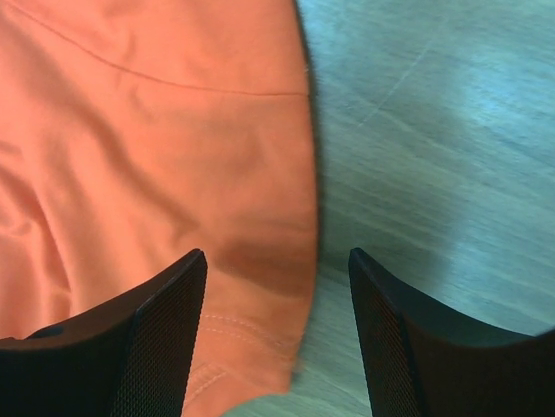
Which would the camera see as farther away: point <265, 397> or point <416, 212>?
Answer:
Point <265, 397>
Tell me which of point <268, 83> and point <96, 213> sits nearer to the lens.
Answer:
Point <268, 83>
What depth would a depth sensor at the camera report for point <409, 193>? No need to be exact. Don't use digits.
Answer:
Fourteen centimetres
